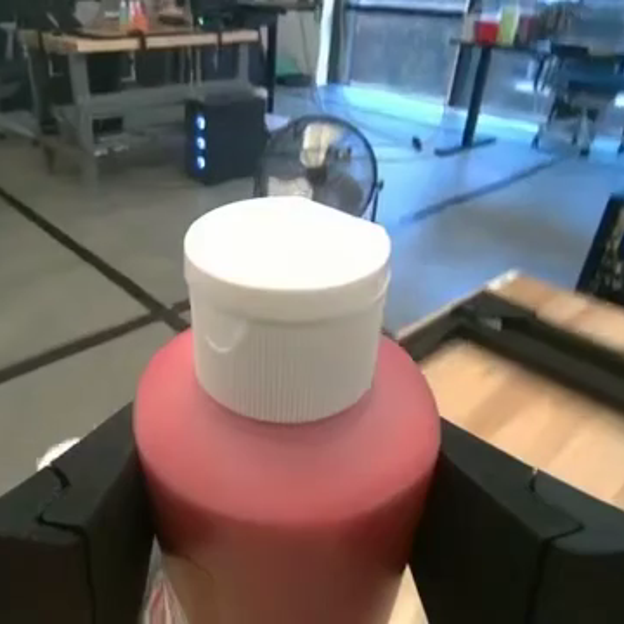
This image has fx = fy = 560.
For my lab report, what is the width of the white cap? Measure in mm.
Something like 24 mm.
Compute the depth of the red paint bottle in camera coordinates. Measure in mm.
The depth is 73 mm.
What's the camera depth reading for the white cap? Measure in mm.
Looks like 63 mm.
